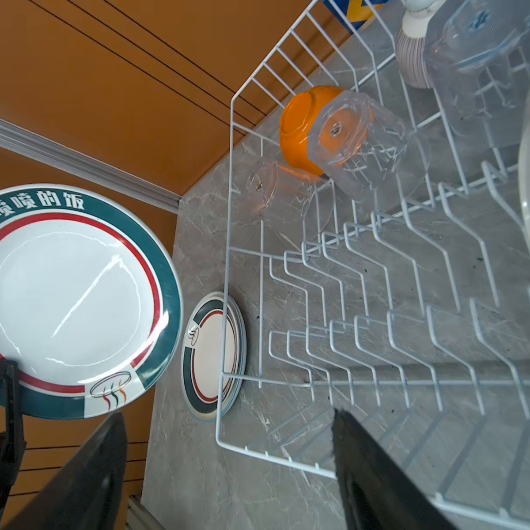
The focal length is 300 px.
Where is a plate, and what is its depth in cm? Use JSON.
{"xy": [51, 284], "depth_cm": 25.8}
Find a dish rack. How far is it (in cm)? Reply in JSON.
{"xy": [410, 326], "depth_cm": 28.4}
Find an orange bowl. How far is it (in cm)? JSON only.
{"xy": [304, 107], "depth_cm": 37.1}
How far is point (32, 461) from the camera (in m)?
0.606
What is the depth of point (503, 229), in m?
0.244
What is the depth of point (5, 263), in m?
0.245
